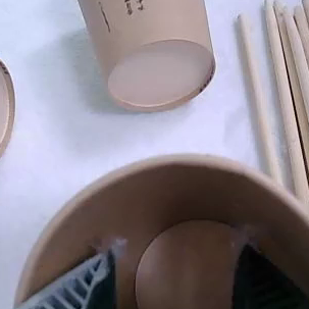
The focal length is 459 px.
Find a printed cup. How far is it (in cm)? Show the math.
Pixel: (141, 0)
Opposite edges: (85, 24), (204, 6)
Apparent size = sqrt((204 - 85)**2 + (24 - 6)**2) = 120 px
True size ~ 5.8 cm
Depth = focal length * true size / apparent size = 459 * 5.8 / 120 = 22.2 cm
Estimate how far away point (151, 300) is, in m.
0.17
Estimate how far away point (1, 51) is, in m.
0.29
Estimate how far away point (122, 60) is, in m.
0.20
